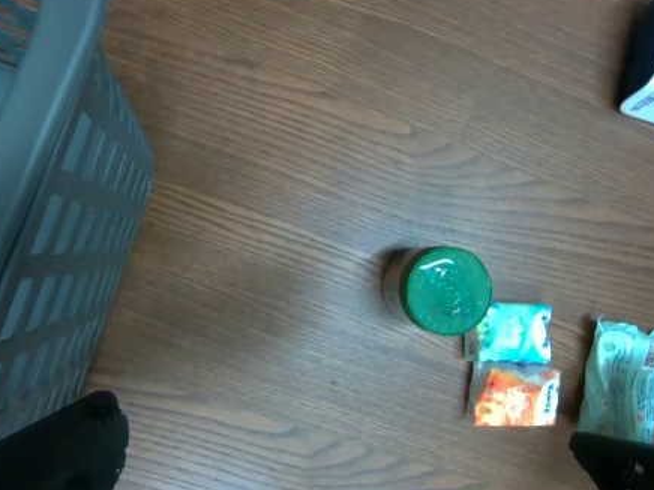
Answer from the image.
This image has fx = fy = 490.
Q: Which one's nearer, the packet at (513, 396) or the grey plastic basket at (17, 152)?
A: grey plastic basket
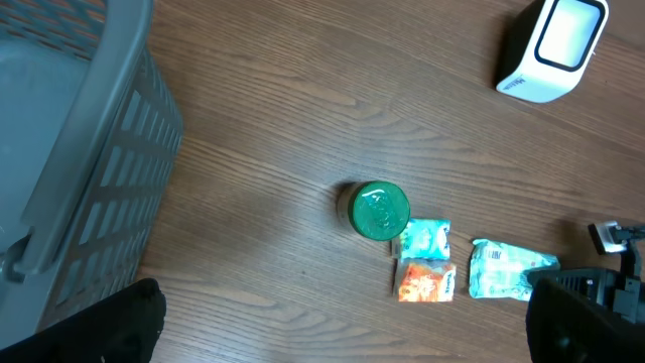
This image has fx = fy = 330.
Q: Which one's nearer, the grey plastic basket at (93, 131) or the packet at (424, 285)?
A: grey plastic basket
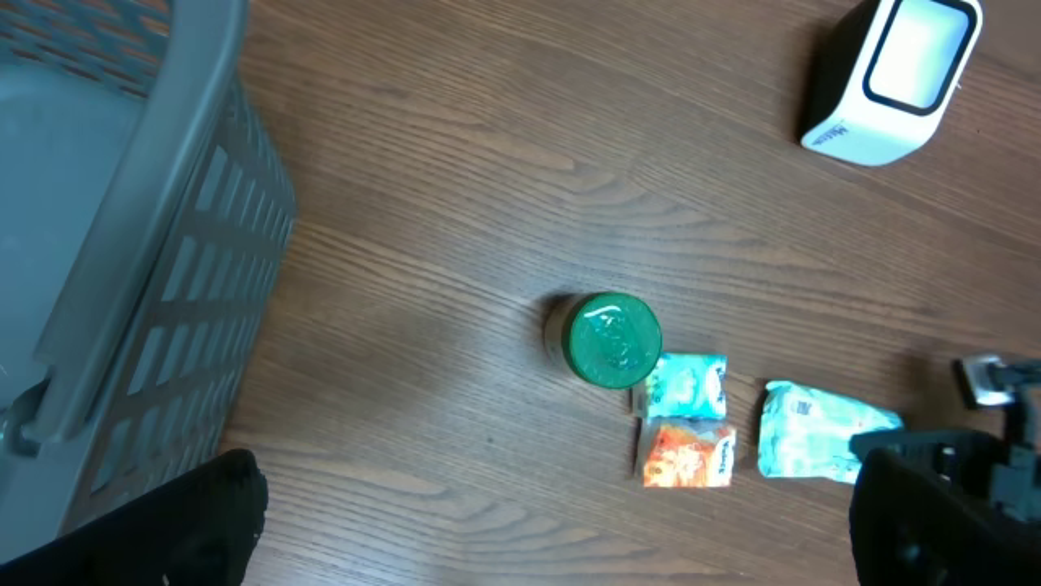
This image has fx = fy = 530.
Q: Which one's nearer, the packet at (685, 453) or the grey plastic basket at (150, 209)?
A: grey plastic basket
